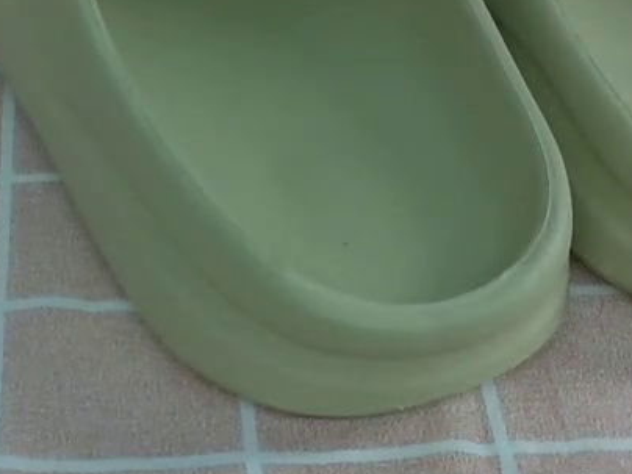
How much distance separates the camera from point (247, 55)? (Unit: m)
Looks like 0.33m.
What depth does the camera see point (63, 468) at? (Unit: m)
Roughly 0.26m.
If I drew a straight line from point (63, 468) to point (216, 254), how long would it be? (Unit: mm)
Straight line: 49mm.
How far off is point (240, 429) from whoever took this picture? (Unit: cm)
The depth is 27cm.
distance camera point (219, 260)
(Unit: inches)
Close to 10in.
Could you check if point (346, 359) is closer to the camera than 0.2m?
Nope.
